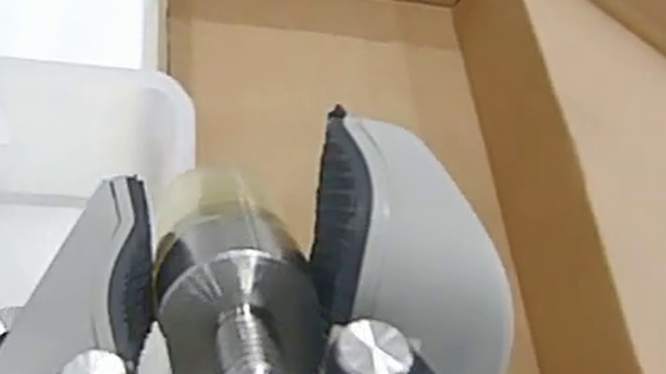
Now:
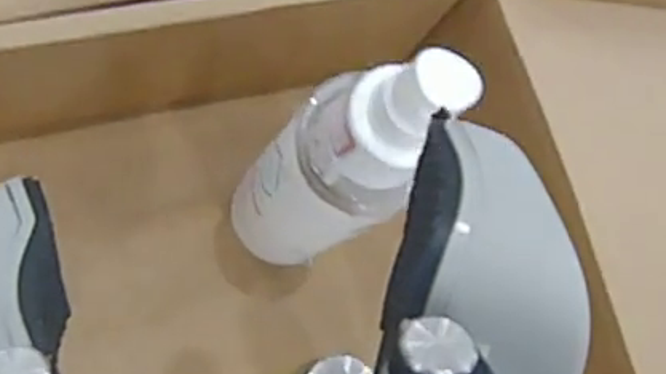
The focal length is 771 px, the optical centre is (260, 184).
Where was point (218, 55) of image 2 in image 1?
out of view
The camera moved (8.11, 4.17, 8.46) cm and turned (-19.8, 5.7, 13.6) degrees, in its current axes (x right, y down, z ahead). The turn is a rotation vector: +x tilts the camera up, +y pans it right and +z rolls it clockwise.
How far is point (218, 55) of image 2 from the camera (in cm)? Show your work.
Match in image 1: out of view, so can't triangulate
Estimated depth ≈ 26.3 cm
